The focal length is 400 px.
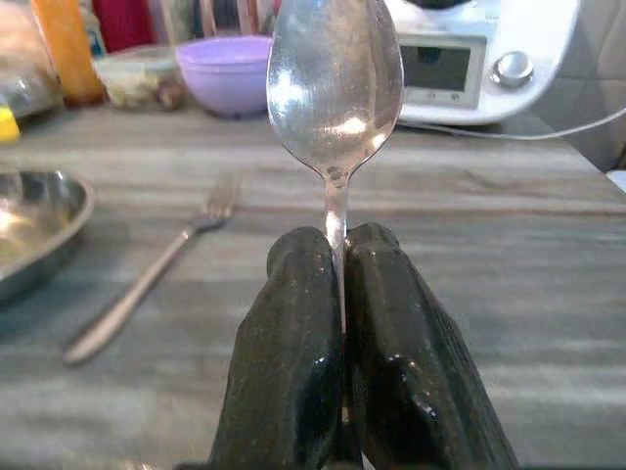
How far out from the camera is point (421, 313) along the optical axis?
0.207 ft

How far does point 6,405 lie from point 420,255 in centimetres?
22.2

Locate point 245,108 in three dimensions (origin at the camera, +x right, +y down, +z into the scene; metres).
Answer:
(-0.085, -0.146, 0.480)

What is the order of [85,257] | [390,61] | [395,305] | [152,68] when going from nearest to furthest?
[395,305]
[390,61]
[85,257]
[152,68]

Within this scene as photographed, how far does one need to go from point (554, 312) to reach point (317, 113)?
174mm

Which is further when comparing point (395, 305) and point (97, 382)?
point (97, 382)

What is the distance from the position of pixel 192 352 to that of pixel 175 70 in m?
0.42

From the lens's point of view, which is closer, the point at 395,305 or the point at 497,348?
the point at 395,305

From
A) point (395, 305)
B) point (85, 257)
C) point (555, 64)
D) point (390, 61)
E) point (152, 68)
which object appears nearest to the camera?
point (395, 305)

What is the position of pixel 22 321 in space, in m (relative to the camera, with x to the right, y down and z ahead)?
(-0.148, 0.047, 0.199)

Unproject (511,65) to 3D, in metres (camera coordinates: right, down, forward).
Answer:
(0.206, -0.171, 0.413)

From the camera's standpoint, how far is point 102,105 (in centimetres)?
54.1

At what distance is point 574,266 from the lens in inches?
9.61

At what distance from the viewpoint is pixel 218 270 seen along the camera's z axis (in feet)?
0.78

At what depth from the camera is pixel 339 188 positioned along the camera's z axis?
11.5 cm

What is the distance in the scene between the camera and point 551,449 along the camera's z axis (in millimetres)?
147

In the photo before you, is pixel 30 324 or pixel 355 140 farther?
pixel 30 324

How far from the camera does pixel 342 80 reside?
119mm

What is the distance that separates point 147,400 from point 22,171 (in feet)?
0.68

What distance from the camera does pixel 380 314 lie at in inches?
2.51

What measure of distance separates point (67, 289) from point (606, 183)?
1.390 ft

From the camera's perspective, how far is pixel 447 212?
0.982 feet
